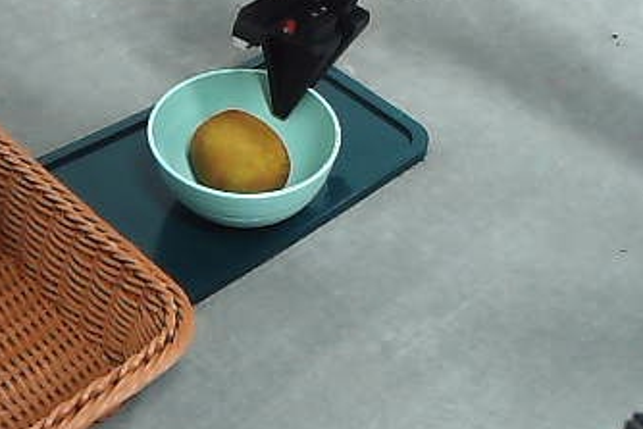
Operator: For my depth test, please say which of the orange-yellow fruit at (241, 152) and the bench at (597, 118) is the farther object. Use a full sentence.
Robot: Comparing how far the orange-yellow fruit at (241, 152) and the bench at (597, 118) are from the camera, the farther is the bench.
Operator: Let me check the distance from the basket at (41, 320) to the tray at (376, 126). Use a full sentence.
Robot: A straight line from the basket at (41, 320) to the tray at (376, 126) would be 11.3 inches long.
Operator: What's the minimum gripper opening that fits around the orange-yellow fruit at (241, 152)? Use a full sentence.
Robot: A gripper closing on the orange-yellow fruit at (241, 152) needs an opening of about 2.5 inches.
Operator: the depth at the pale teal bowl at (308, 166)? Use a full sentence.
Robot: In camera coordinates, the pale teal bowl at (308, 166) has a depth of 22.7 inches.
